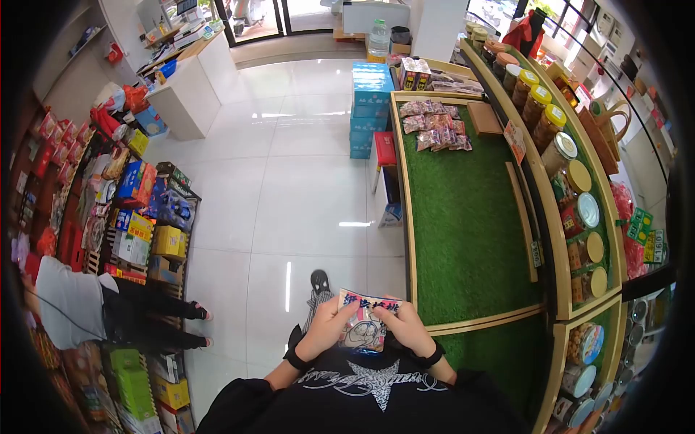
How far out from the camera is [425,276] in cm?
78.2

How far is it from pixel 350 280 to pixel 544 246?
3.687 feet

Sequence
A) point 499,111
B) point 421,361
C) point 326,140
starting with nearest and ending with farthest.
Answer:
point 421,361 < point 499,111 < point 326,140

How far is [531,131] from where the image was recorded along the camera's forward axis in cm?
46.0

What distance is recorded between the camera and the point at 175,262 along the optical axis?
4.042ft

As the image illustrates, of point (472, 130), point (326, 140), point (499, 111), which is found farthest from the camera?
point (326, 140)

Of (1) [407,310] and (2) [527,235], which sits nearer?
(1) [407,310]

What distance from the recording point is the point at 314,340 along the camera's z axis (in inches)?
11.96

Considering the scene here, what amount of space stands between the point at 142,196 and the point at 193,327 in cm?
97.6

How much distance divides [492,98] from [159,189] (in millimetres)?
1848

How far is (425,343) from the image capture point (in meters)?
0.302

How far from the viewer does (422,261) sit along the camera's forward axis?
2.651 feet

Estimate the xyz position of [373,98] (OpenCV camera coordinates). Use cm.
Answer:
(16.4, -66.6, 117.4)

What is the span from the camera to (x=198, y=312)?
1173mm

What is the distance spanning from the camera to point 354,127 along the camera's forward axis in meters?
1.393

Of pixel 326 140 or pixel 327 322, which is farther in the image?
pixel 326 140

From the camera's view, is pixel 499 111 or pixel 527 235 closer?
pixel 499 111

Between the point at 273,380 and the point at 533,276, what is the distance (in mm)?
1033

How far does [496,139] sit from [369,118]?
799 mm

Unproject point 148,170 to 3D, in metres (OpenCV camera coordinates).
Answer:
(-1.232, -0.265, 0.961)

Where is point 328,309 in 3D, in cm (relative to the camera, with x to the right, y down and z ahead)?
(-2.6, 15.4, 32.7)

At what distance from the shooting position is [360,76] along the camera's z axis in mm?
1177

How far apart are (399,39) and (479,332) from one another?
263.3 centimetres
